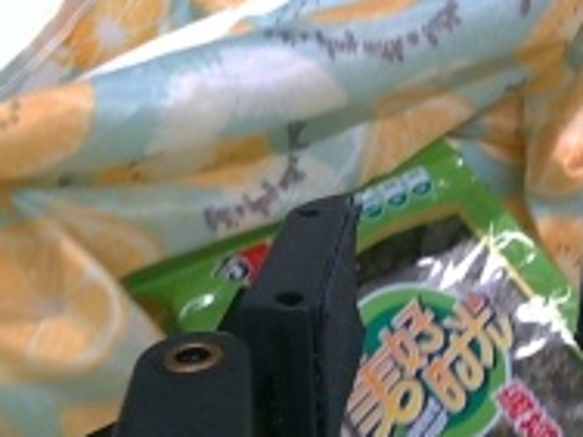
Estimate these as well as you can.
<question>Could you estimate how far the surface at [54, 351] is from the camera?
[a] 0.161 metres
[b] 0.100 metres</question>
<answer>a</answer>
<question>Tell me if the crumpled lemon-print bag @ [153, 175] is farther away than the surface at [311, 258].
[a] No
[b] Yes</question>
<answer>b</answer>
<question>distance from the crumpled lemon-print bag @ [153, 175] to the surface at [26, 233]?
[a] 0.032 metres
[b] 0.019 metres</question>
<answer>a</answer>
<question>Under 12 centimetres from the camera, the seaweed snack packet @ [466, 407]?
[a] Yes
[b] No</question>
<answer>b</answer>
